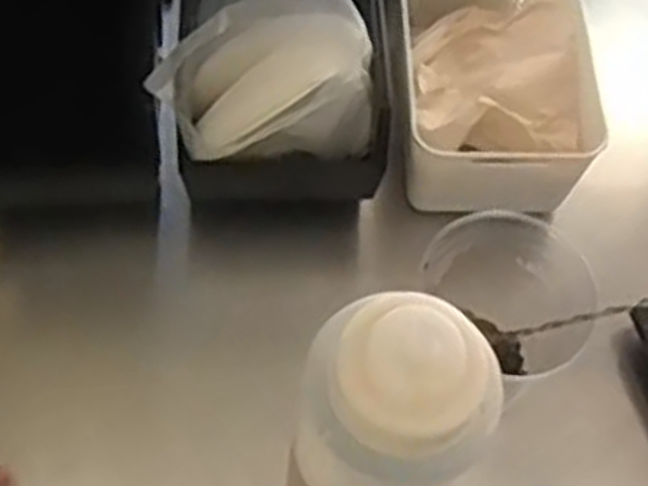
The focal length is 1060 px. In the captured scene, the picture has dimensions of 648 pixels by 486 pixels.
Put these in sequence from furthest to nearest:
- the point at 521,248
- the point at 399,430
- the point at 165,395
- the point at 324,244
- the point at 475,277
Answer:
the point at 165,395
the point at 324,244
the point at 475,277
the point at 521,248
the point at 399,430

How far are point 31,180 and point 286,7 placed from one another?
189 millimetres

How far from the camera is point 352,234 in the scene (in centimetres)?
72.2

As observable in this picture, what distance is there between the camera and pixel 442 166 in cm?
64.7

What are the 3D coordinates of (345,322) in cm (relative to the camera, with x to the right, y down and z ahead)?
(0.8, 3.0, 40.9)

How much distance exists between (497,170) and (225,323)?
27.0cm

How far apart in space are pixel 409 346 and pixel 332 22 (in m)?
0.270

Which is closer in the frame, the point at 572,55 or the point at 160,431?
the point at 572,55

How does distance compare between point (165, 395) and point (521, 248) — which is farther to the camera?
point (165, 395)

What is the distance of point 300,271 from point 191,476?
56.3 cm

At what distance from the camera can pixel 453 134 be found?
2.128ft

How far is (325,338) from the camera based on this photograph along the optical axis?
415mm

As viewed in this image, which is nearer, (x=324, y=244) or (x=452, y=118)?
(x=452, y=118)

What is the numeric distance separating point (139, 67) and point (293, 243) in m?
0.167

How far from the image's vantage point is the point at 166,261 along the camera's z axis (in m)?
0.750

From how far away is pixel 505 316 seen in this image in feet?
2.148

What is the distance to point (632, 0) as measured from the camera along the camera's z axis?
691 millimetres

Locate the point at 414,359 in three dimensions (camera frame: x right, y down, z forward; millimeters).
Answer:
(32, 41, 377)

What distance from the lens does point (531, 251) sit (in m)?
0.595

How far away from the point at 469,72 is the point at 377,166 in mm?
101

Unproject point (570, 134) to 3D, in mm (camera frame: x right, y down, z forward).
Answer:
(157, -69, 670)

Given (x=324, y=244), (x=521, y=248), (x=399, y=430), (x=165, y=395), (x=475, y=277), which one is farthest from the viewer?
(x=165, y=395)

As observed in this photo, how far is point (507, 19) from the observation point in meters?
0.726
